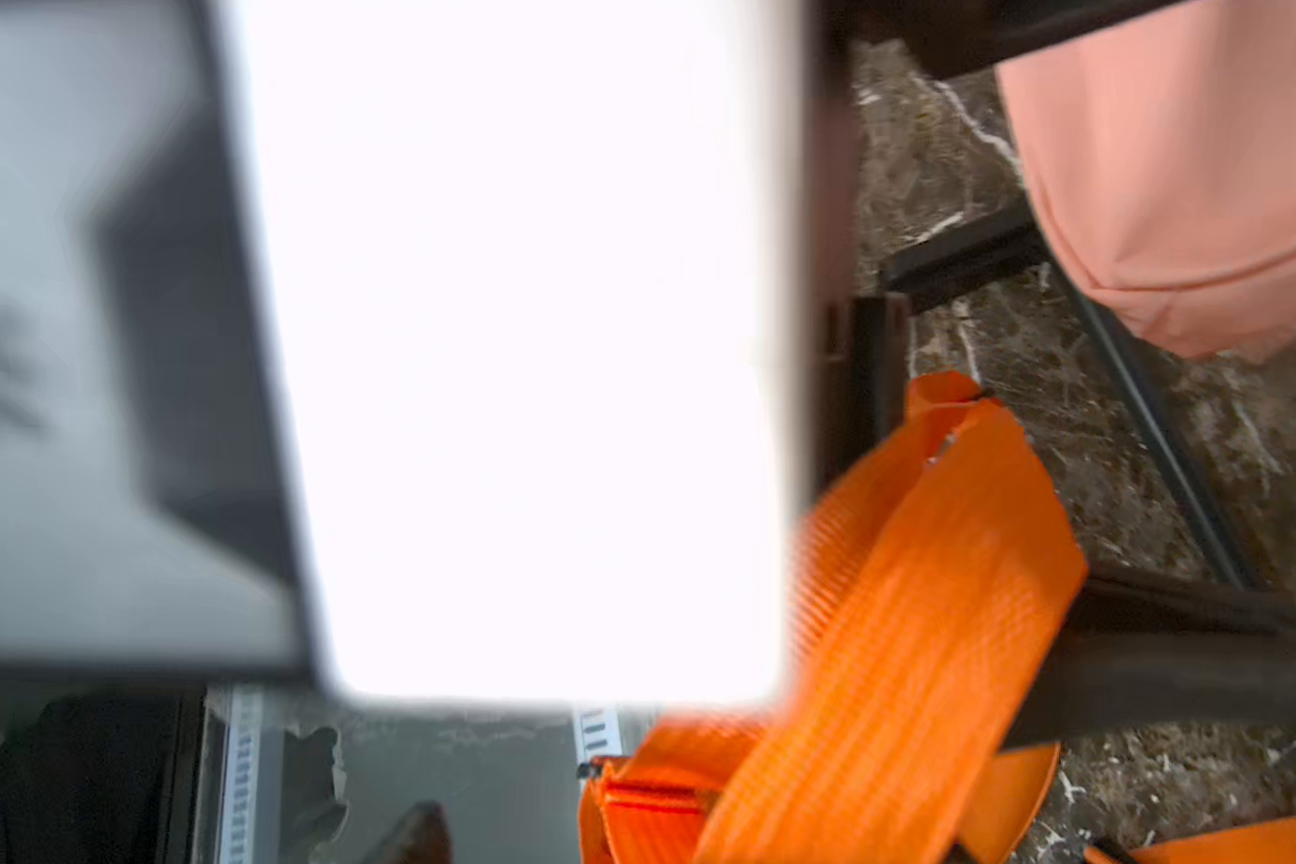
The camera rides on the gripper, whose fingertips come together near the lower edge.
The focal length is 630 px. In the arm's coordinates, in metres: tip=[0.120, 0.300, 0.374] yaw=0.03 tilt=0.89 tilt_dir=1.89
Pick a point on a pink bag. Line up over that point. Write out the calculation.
Pink bag: at (1290, 146)
Going straight down, the gripper lands at: (845, 761)
Error right in the image: about 0.189 m
Error up in the image: about 0.195 m
Image right, in the arm's axes = (cos(yaw), sin(yaw)) = (cos(0.03), sin(0.03)) = (1.000, 0.030)
Image up, in the arm's axes = (-sin(yaw), cos(yaw)) = (-0.030, 1.000)
Move = error right * image right + error up * image up = 0.189 * (1.000, 0.030) + 0.195 * (-0.030, 1.000) = (0.183, 0.201) m
New position = tip + move = (0.120, 0.300) + (0.183, 0.201) = (0.303, 0.501) m
Length of the move = sqrt(0.183^2 + 0.201^2) = 0.272 m
Lined up already (within 0.02 m)? 0.272 >= 0.02, so no
